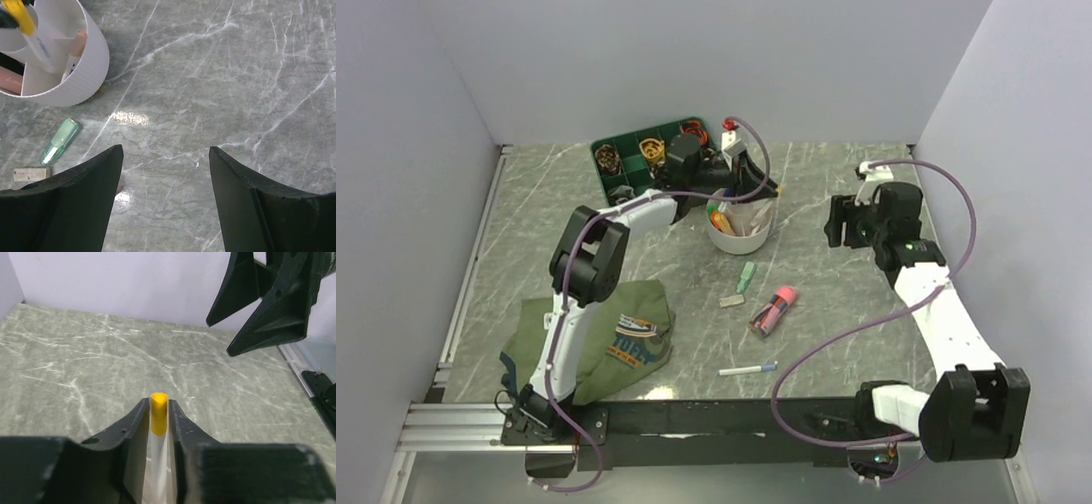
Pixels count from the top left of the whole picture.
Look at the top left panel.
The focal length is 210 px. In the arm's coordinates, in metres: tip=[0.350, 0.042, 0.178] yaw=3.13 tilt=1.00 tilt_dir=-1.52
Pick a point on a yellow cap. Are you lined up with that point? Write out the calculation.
Yellow cap: pixel (17, 11)
Going straight down, the gripper lands at: (180, 150)
Gap right in the image ~ -0.101 m
Gap up in the image ~ 0.096 m
Image right, in the arm's axes = (cos(yaw), sin(yaw)) = (cos(3.13), sin(3.13)) = (-1.000, 0.012)
Image up, in the arm's axes = (-sin(yaw), cos(yaw)) = (-0.012, -1.000)
Move = gap right * image right + gap up * image up = -0.101 * (-1.000, 0.012) + 0.096 * (-0.012, -1.000) = (0.100, -0.097) m
Target = tip + move = (0.350, 0.042) + (0.100, -0.097) = (0.450, -0.055) m
Length of the move = sqrt(0.100**2 + (-0.097)**2) = 0.139 m
Lined up (within 0.02 m)? 0.139 >= 0.02, so no
